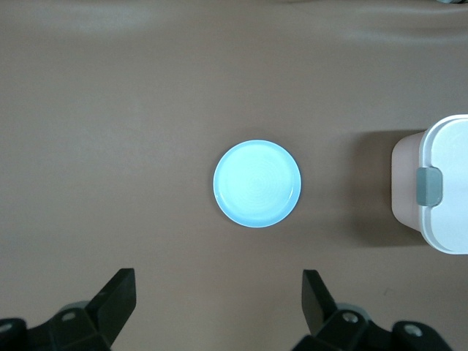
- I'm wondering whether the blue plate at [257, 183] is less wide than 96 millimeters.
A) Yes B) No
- B)
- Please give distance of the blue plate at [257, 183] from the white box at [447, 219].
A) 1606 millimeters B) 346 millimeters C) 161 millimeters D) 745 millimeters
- B)
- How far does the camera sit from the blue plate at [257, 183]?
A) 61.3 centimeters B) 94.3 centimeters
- A)
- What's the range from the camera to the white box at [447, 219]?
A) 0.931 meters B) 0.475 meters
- B)
